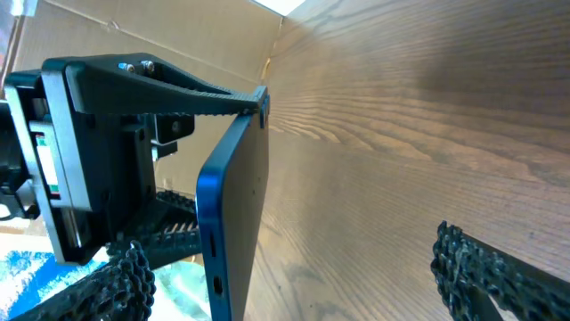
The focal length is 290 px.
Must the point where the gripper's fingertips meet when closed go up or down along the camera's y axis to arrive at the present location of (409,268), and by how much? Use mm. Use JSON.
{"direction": "down", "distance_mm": 67}

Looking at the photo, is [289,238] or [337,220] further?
[289,238]

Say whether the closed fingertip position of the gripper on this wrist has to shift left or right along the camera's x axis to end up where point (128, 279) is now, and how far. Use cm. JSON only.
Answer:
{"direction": "left", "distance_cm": 4.4}

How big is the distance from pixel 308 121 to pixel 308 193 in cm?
14.3

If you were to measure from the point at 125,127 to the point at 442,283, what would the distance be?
0.560 ft

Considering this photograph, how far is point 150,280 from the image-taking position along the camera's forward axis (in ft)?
0.31

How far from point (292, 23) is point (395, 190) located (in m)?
0.63

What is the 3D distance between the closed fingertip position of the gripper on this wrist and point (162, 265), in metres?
0.09

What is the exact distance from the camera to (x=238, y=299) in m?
0.11

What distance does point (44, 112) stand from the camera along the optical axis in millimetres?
120

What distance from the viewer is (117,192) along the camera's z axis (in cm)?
16.4

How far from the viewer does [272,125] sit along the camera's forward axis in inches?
27.43

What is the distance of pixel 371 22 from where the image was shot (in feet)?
1.42

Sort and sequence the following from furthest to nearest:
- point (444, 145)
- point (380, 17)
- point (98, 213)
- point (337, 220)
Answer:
1. point (380, 17)
2. point (337, 220)
3. point (444, 145)
4. point (98, 213)

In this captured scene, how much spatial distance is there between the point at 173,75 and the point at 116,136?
0.05 metres

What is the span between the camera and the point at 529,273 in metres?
0.07

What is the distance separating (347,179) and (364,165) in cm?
3.4

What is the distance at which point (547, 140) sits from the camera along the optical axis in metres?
0.20

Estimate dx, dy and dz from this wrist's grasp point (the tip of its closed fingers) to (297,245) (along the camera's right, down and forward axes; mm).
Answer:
(23, 101, 360)

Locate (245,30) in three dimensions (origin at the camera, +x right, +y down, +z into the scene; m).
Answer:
(-0.109, -0.378, 0.850)

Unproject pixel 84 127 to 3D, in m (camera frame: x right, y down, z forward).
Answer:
(-0.086, -0.014, 0.125)

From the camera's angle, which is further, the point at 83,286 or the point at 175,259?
the point at 175,259

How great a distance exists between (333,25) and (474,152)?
404mm

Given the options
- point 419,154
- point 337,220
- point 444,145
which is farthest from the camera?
point 337,220

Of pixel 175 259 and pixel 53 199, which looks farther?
pixel 175 259

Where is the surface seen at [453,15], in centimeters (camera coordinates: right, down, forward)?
(18.0, -15.0, 30.0)

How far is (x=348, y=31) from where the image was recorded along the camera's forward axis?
491 mm
